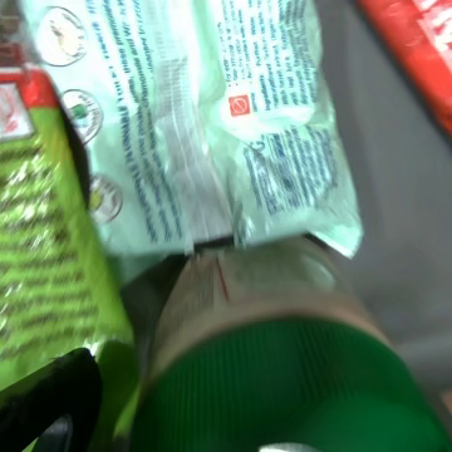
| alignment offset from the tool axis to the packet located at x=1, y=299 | Left 6.1 centimeters / up 1.9 centimeters. |
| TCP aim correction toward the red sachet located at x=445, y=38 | Right 4.9 centimeters / up 7.0 centimeters. |
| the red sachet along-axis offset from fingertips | 6.5 centimeters. |
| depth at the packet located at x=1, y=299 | 8.9 centimeters. |
